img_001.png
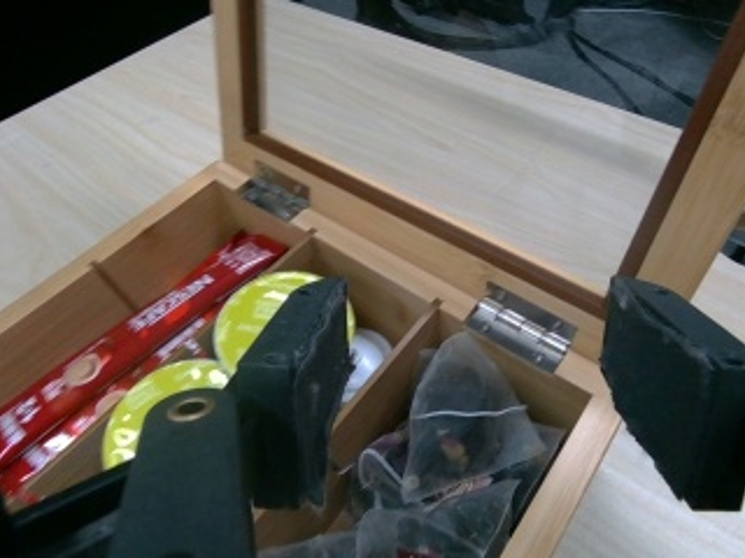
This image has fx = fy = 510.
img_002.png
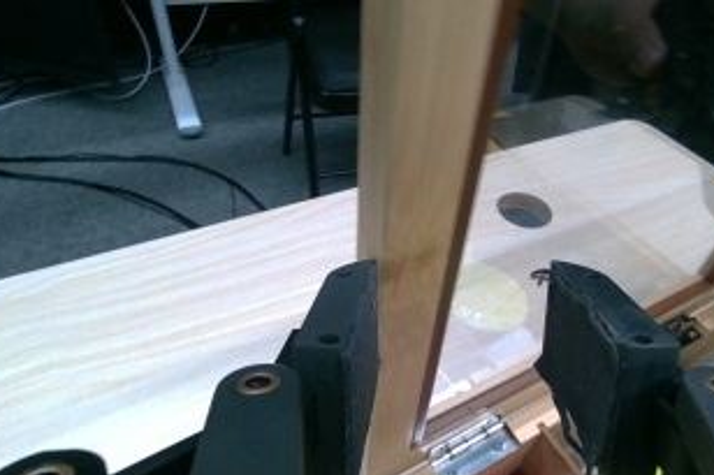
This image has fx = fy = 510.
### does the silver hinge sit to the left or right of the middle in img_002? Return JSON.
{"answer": "right"}

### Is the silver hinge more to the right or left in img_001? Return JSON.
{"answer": "right"}

